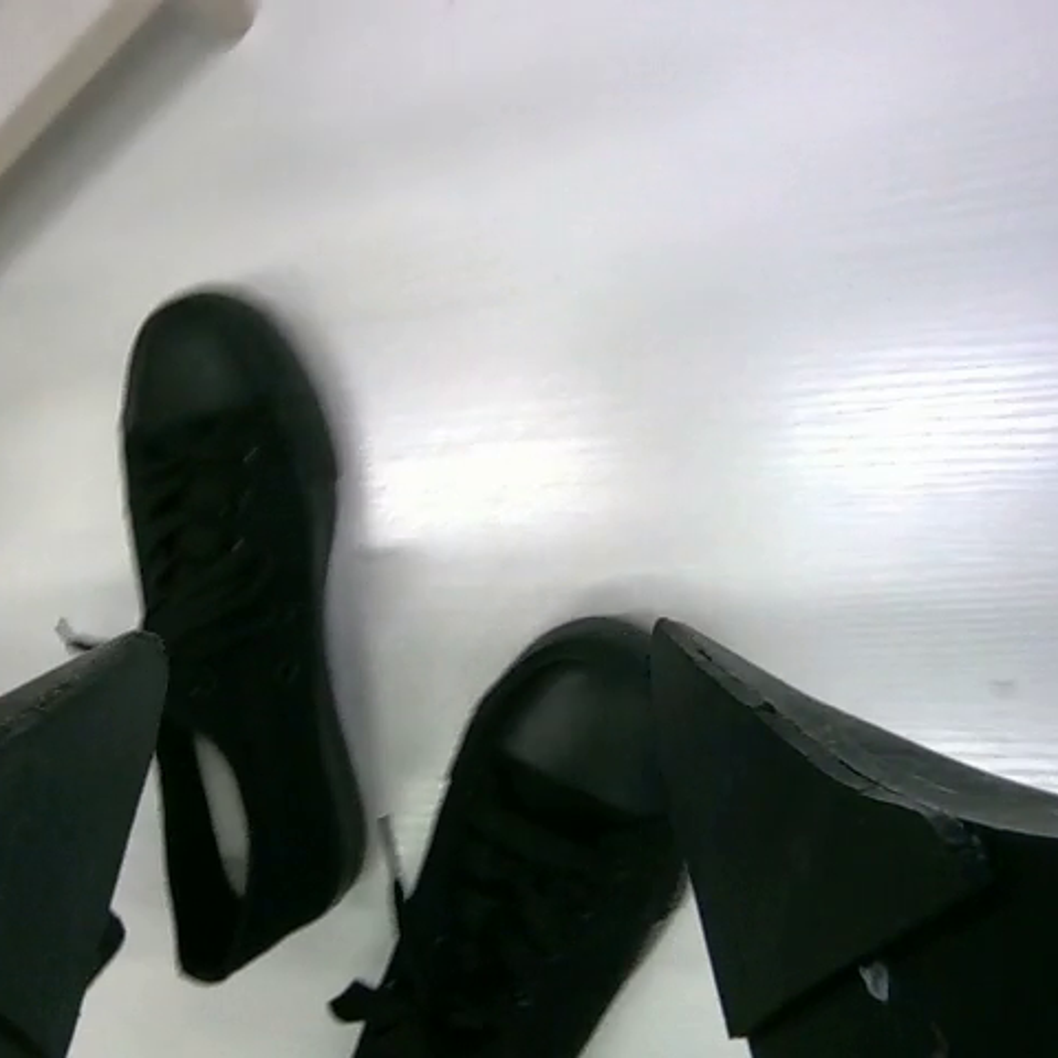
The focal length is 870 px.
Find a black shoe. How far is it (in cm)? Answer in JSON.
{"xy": [232, 457], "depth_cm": 32.9}
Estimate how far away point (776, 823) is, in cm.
9.4
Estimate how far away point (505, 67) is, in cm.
32.6
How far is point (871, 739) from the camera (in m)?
0.092
